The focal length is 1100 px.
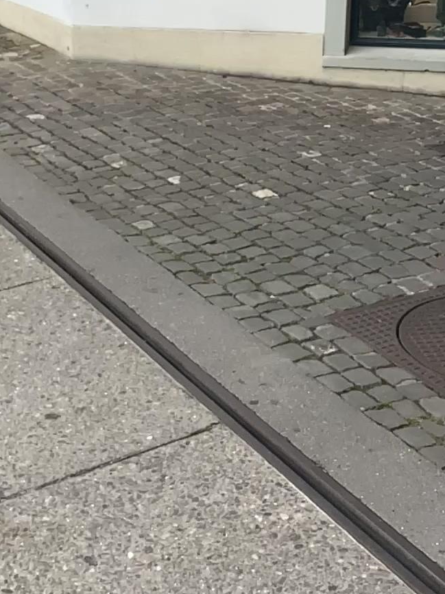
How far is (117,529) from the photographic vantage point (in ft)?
8.32

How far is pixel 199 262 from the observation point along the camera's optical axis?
3.90 metres

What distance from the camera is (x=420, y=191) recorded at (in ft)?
15.4

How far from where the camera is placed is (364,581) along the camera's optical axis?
2366 mm

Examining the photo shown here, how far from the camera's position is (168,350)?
3.31 meters

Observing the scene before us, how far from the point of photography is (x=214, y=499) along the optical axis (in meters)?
2.64

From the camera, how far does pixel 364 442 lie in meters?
2.87

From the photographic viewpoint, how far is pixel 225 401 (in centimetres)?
305

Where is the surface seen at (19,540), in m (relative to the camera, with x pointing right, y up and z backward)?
(-0.46, -0.55, -2.51)

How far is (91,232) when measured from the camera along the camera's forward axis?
4.13m
